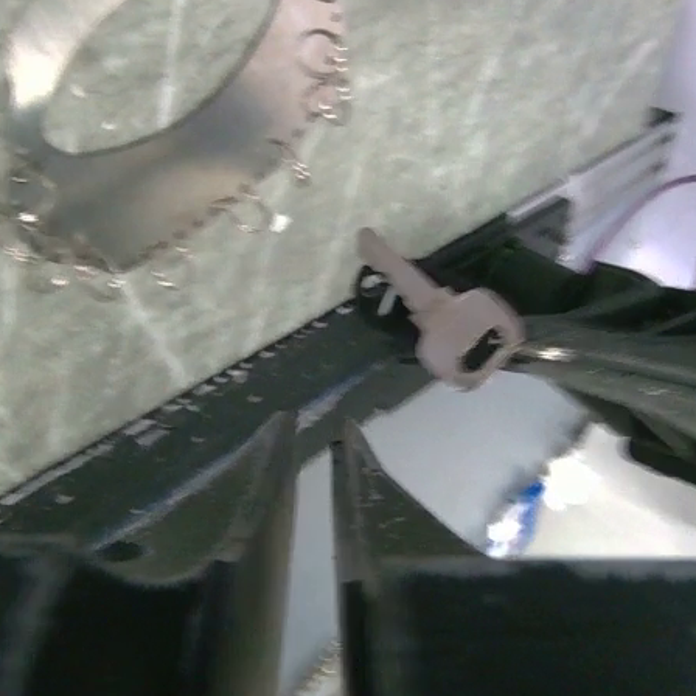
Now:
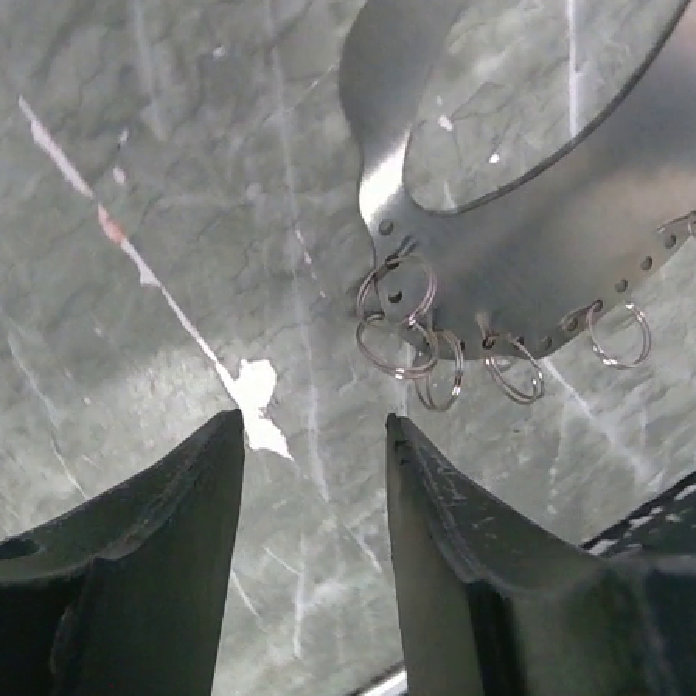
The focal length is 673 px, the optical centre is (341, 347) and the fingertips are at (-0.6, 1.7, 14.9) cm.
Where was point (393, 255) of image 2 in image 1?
[22, 174]
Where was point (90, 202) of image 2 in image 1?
out of view
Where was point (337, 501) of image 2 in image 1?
out of view
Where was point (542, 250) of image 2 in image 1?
[131, 198]
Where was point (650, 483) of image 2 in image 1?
[180, 380]
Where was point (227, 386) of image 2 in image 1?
out of view
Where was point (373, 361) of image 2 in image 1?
out of view
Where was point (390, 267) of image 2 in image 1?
[18, 183]
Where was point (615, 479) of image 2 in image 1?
[158, 374]
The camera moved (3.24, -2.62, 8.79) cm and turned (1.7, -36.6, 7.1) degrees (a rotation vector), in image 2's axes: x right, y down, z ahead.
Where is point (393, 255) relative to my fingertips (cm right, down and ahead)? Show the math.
In image 1: (22, 174)
Lens distortion: small
Without the rotation = (22, 174) rotated by (-1.7, 36.6, -7.1) degrees = (458, 221)
Disparity in x = 458 - 393 = 65 px
Pixels from centre = 458 - 341 = 117 px
Depth = (focal length × move right - pixels from centre × move ahead) / disparity = (673 × 3.24 - 117 × 8.79) / 65 = (2180.52 - 1028.43) / 65 = 1152.09 / 65 = 17.7 cm
Right of the camera = (x - centre x) × depth / focal length = (393 - 341) × 17.7 / 673 = 1.4 cm
Down from the camera = (y - centre y) × depth / focal length = (255 - 347) × 17.7 / 673 = -2.4 cm
Offset = (right, down, depth) - fingertips = (1.4, -2.4, 17.7) - (-0.6, 1.7, 14.9) = (2.0, -4.1, 2.8) cm
If I closed now, would that point be between the fingertips? no
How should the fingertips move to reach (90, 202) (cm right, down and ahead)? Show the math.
In image 1: out of view, so can't triangulate
Estimated depth ≈ 15.7 cm
Right of the camera = (x - centre x) × depth / focal length = (90 - 341) × 15.7 / 673 = -5.9 cm
Down from the camera = (y - centre y) × depth / focal length = (202 - 347) × 15.7 / 673 = -3.4 cm
Offset = (right, down, depth) - fingertips = (-5.9, -3.4, 15.7) - (-0.6, 1.7, 14.9) = (-5.3, -5.1, 0.8) cm
If I closed now, would that point be between the fingertips? no
